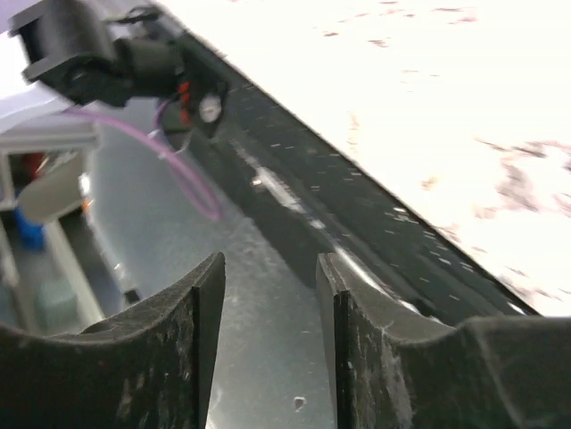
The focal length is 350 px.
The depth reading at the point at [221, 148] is 0.386 metres.
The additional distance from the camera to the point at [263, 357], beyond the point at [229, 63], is 0.064 metres.
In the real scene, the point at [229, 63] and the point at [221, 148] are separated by 0.088 metres, point to point.
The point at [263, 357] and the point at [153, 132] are 0.337 metres apart.
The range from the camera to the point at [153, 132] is 0.496 metres.
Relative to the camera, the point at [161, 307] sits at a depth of 0.088 metres.
